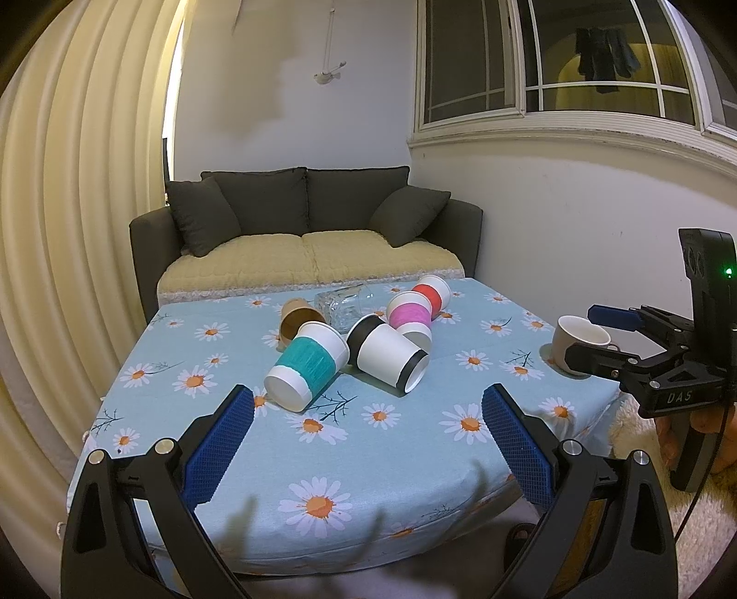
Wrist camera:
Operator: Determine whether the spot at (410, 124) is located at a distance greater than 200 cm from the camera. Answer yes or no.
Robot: No
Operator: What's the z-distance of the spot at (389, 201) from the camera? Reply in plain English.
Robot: Relative to the camera, the spot at (389, 201) sits at a depth of 126.4 cm.
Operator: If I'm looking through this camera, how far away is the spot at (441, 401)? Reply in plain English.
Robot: Measured from the camera, the spot at (441, 401) is 32.4 cm away.
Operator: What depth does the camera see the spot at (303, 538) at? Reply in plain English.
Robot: Relative to the camera, the spot at (303, 538) sits at a depth of 17.3 cm.
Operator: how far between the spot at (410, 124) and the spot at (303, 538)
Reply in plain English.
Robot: Taking depth into account, the spot at (410, 124) and the spot at (303, 538) are 180.8 cm apart.
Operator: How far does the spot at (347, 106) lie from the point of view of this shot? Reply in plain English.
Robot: The spot at (347, 106) lies at roughly 128.5 cm from the camera.
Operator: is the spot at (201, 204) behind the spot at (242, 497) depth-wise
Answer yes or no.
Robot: Yes
